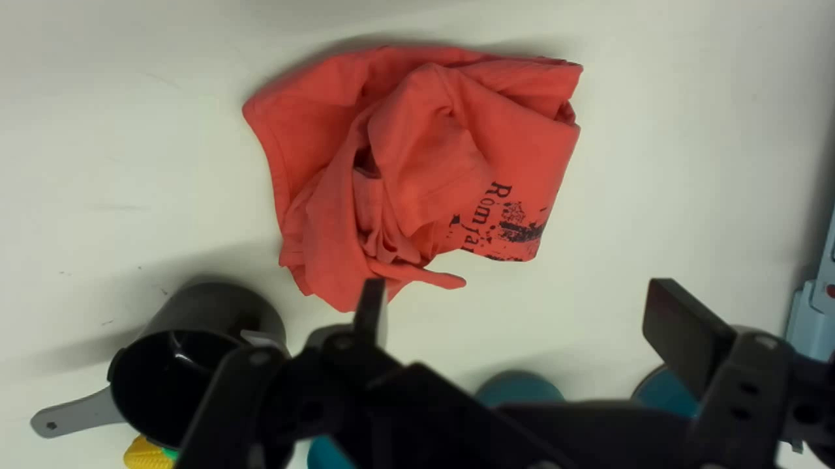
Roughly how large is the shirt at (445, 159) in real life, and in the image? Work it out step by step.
Actual size ≈ 23.6 cm
Endpoints: (274, 197), (579, 131)
Apparent size = √((579 − 274)² + (197 − 131)²) = 312 px
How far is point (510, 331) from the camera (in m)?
0.47
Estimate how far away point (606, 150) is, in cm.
40.9
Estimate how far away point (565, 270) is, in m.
0.45
